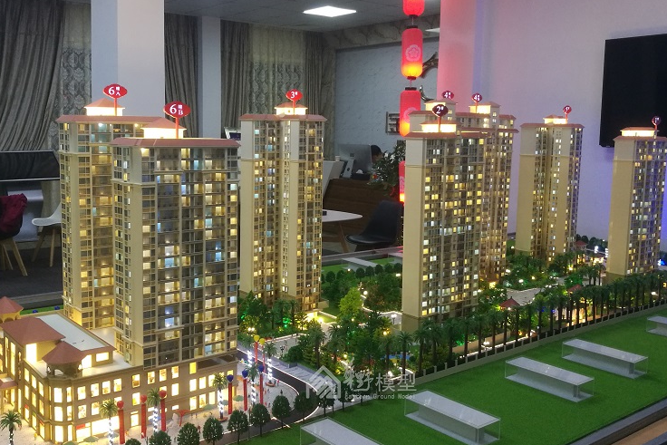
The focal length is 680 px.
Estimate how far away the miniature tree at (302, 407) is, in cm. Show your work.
Edge pixels: (302, 392), (302, 418)
Physical size ≈ 8.2 cm
Size in pixels = 418 − 392 = 26 px
Depth = focal length × physical size ÷ size in pixels = 680 × 8.2 ÷ 26 = 214.5 cm
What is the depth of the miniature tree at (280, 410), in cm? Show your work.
Edge pixels: (282, 394), (282, 427)
Physical size ≈ 10.5 cm
Size in pixels = 427 − 394 = 33 px
Depth = focal length × physical size ÷ size in pixels = 680 × 10.5 ÷ 33 = 216.4 cm
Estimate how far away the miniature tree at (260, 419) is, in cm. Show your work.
Edge pixels: (260, 403), (260, 435)
Physical size ≈ 9.5 cm
Size in pixels = 435 − 403 = 32 px
Depth = focal length × physical size ÷ size in pixels = 680 × 9.5 ÷ 32 = 201.9 cm
